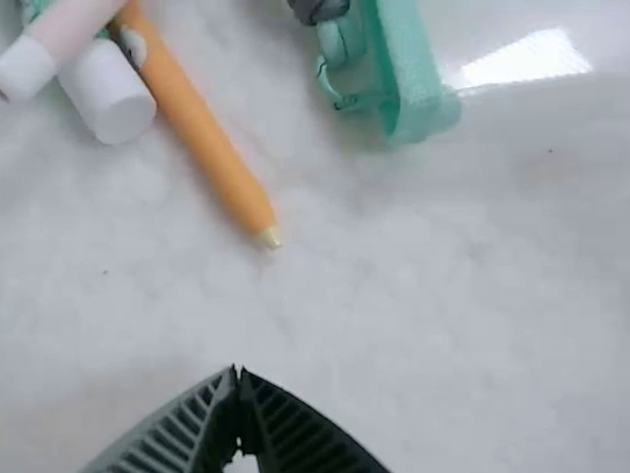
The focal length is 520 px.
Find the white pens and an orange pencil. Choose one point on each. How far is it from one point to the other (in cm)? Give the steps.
White pens: pixel (69, 70), depth: about 14.8 cm
Orange pencil: pixel (198, 127), depth: about 15.3 cm
Gap in the image plane: about 3.8 cm
Depth gap = 15.3 - 14.8 = 0.5 cm
Straight-line distance = sqrt(gap in the image plane^2 + depth gap^2) = sqrt(3.8^2 + 0.5^2) = 3.8 cm
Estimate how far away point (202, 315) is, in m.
0.149
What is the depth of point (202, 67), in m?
0.167
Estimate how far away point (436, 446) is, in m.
0.139
